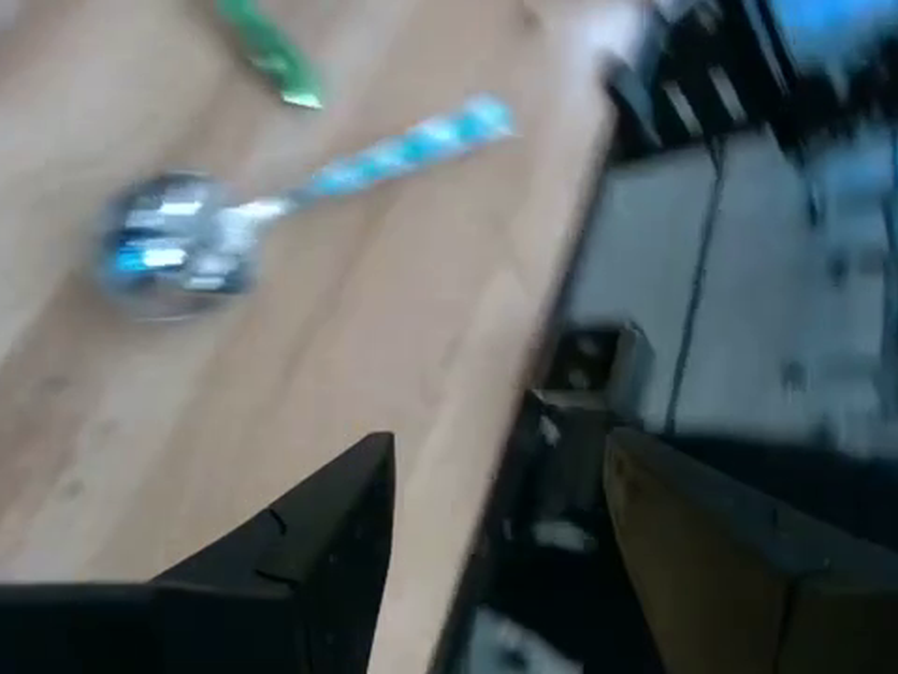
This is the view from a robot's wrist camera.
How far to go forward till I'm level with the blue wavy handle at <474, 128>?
200mm
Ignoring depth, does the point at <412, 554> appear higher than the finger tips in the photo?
no
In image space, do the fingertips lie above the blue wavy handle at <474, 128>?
no
